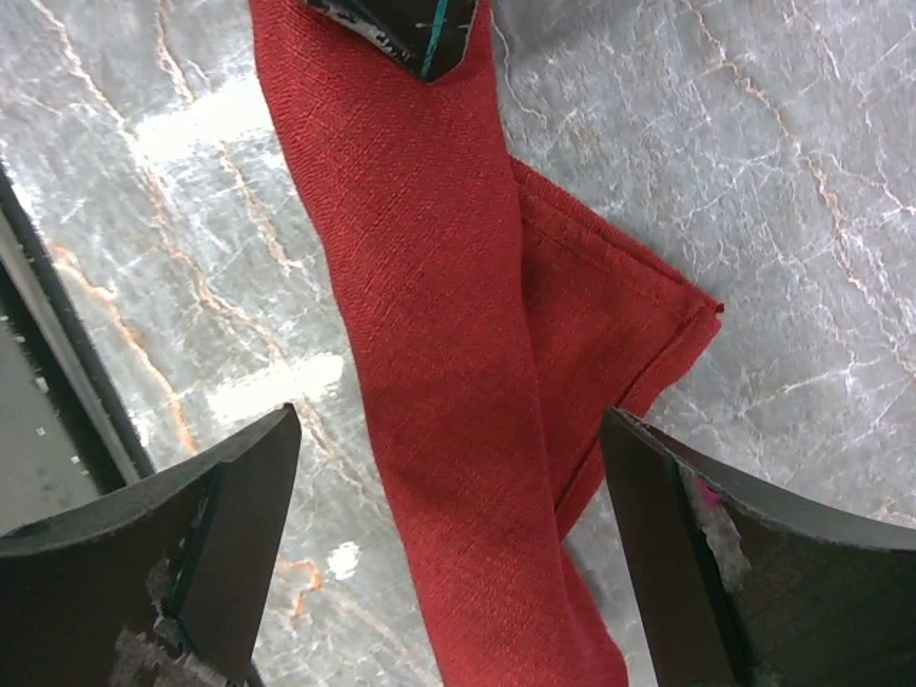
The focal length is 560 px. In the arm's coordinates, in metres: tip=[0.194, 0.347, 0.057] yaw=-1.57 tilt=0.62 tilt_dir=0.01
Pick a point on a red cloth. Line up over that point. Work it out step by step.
Red cloth: at (504, 314)
Spot straight below the gripper: (448, 423)
Offset right in the picture ≈ 0.015 m
Offset up in the picture ≈ 0.028 m
Picture right, in the arm's axes = (cos(yaw), sin(yaw)) = (cos(-1.57), sin(-1.57)) = (0.001, -1.000)
Picture up, in the arm's axes = (-sin(yaw), cos(yaw)) = (1.000, 0.001)
Move = offset right · picture right + offset up · picture up = 0.015 · (0.001, -1.000) + 0.028 · (1.000, 0.001) = (0.028, -0.015) m
New position = tip + move = (0.194, 0.347) + (0.028, -0.015) = (0.222, 0.332) m
Length of the move = √(0.028² + (-0.015)²) = 0.032 m
Lined up already (within 0.02 m)? 0.032 ≥ 0.02, so no
